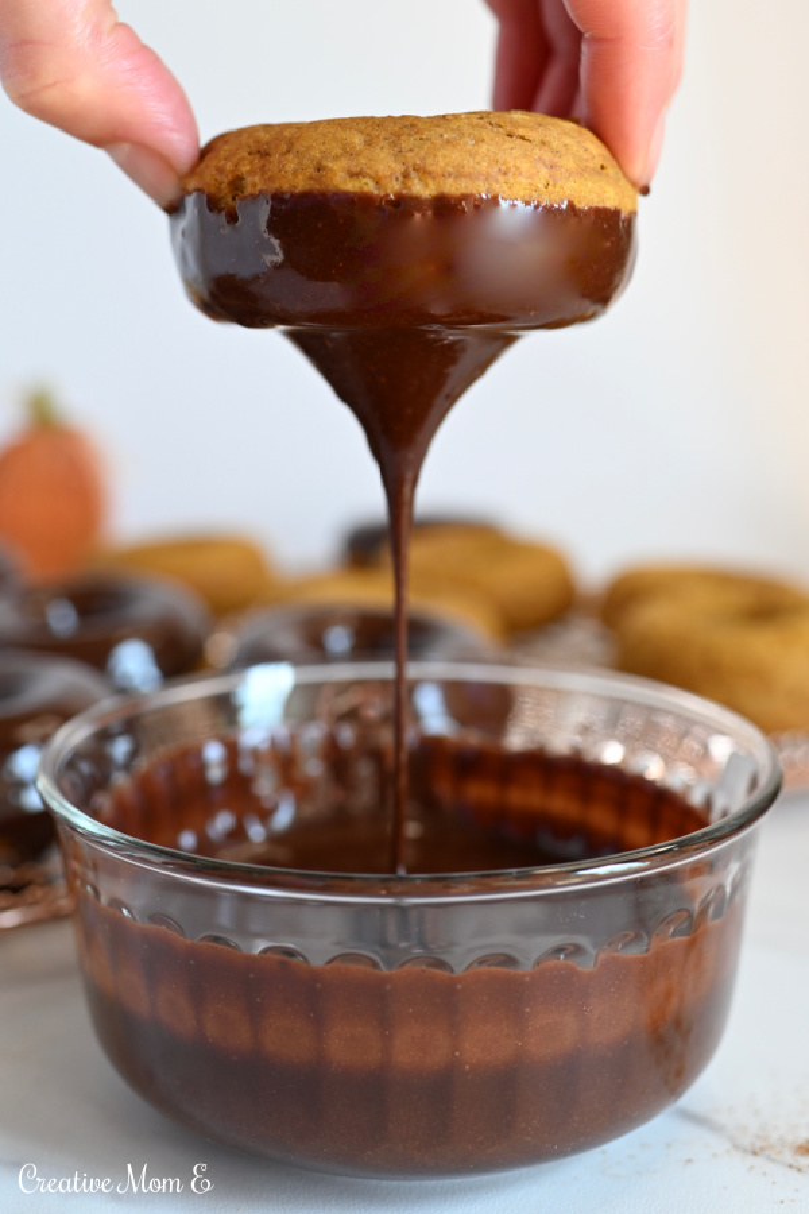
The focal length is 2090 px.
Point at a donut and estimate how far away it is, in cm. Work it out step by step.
Pixel: (406, 224)
Edges: (171, 228), (633, 220)
Apparent span = √((633 - 171)² + (228 - 220)²) = 462 px
Actual span ≈ 7.8 cm
Depth = focal length · actual span / apparent span = 2090 · 7.8 / 462 = 35.3 cm
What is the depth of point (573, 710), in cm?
47.0
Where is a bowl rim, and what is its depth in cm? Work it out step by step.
Pixel: (414, 884)
Edges: (37, 787), (781, 781)
Apparent span = √((781 - 37)² + (787 - 781)²) = 744 px
Actual span ≈ 13.1 cm
Depth = focal length · actual span / apparent span = 2090 · 13.1 / 744 = 36.8 cm
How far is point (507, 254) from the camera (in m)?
0.353
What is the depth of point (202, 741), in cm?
46.3
